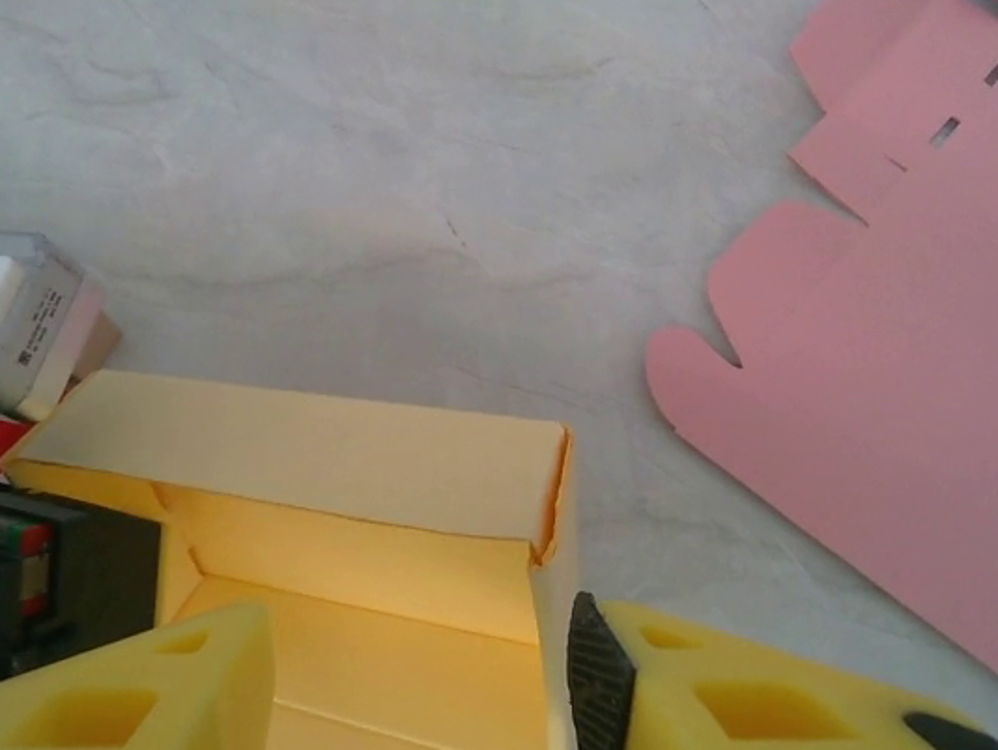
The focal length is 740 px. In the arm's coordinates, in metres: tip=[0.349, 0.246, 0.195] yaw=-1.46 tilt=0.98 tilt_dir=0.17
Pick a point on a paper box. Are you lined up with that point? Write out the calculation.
Paper box: at (370, 603)
Going straight down, the gripper lands at: (465, 725)
Gap right in the picture ≈ -0.032 m
Gap up in the picture ≈ 0.039 m
Picture right, in the arm's axes = (cos(yaw), sin(yaw)) = (cos(-1.46), sin(-1.46)) = (0.111, -0.994)
Picture up, in the arm's axes = (-sin(yaw), cos(yaw)) = (0.994, 0.111)
Move = gap right · picture right + gap up · picture up = -0.032 · (0.111, -0.994) + 0.039 · (0.994, 0.111) = (0.035, 0.036) m
New position = tip + move = (0.349, 0.246) + (0.035, 0.036) = (0.384, 0.282) m
Length of the move = √(0.035² + 0.036²) = 0.050 m
Lined up (within 0.02 m)? 0.050 ≥ 0.02, so no
